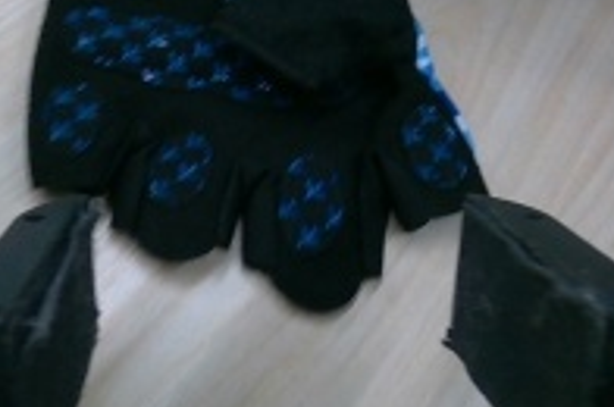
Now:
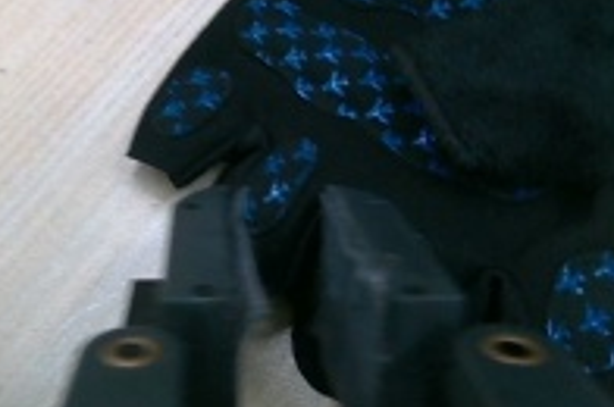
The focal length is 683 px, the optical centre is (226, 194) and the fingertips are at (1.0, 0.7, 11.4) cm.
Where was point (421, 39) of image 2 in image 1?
[229, 9]
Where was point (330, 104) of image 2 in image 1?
[178, 82]
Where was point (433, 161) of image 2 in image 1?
[277, 96]
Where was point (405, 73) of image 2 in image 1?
[233, 38]
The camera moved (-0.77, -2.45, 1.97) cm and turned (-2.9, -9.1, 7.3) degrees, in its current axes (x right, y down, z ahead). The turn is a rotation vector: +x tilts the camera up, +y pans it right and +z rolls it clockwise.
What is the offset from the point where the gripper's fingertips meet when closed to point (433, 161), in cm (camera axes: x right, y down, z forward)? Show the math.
In image 1: (277, 96)
Lens distortion: small
Without the rotation = (277, 96) rotated by (2.9, 9.1, -7.3) degrees = (373, 45)
Disparity in y = 45 − 161 = -116 px
Pixels from centre = 45 − 194 = -149 px
Depth = (focal length × move down − pixels from centre × move ahead) ÷ disparity = (683 × (-2.45) − (-149) × 1.97) ÷ (-116) = (-1673.35 − (-293.53)) ÷ (-116) = -1379.82 ÷ (-116) = 11.9 cm
Right of the camera = (x − centre x) × depth ÷ focal length = (433 − 226) × 11.9 ÷ 683 = 3.6 cm
Down from the camera = (y − centre y) × depth ÷ focal length = (161 − 194) × 11.9 ÷ 683 = -0.6 cm
From the fingertips = (right, down, depth) − fingertips = (3.6, -0.6, 11.9) − (1.0, 0.7, 11.4) = (2.6, -1.3, 0.5) cm
Would the fingertips close on that exact spot? maybe
